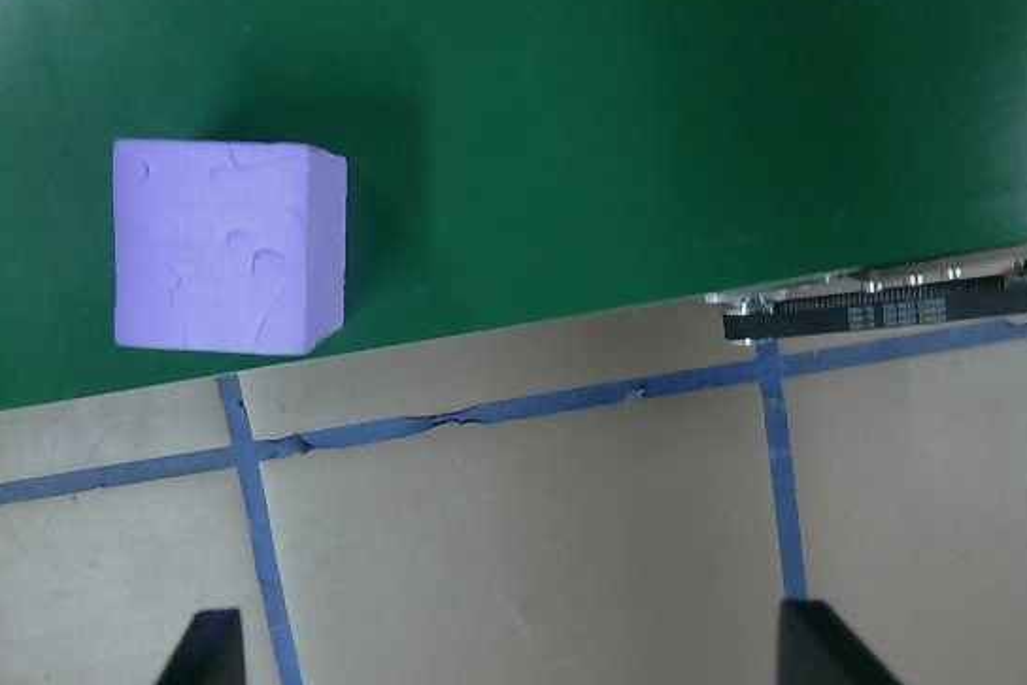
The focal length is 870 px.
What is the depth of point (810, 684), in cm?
13.2
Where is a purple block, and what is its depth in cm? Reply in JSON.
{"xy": [229, 231], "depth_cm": 25.7}
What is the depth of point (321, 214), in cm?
27.4
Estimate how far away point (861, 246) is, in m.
0.306
